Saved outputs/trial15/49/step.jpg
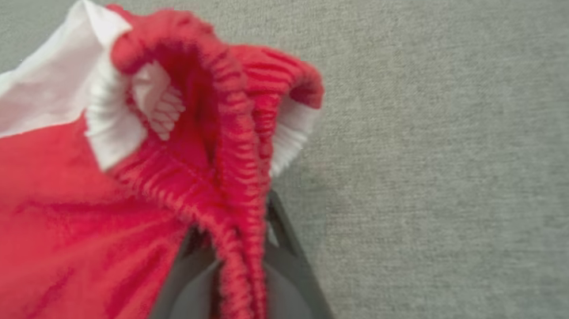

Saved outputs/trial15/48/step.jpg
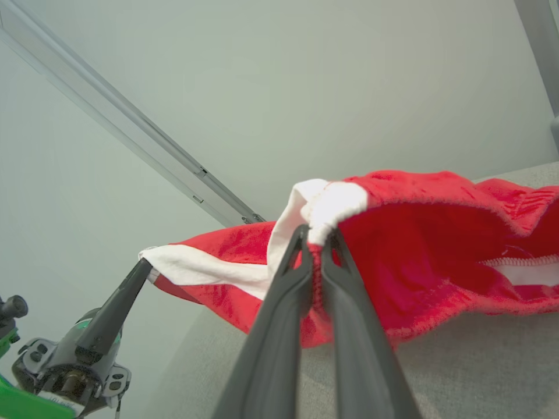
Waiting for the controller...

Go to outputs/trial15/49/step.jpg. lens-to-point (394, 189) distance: 14 centimetres.
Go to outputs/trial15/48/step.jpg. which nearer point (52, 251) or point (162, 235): Point (52, 251).
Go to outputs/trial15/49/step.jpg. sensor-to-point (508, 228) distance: 13 centimetres.
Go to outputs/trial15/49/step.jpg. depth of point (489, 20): 17 centimetres.
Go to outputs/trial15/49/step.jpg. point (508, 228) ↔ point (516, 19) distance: 9 centimetres.
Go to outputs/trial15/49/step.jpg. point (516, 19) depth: 17 centimetres.
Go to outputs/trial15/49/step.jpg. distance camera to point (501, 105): 15 centimetres.
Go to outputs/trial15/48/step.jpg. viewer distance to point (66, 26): 81 centimetres.
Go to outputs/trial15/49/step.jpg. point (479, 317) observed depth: 11 centimetres.
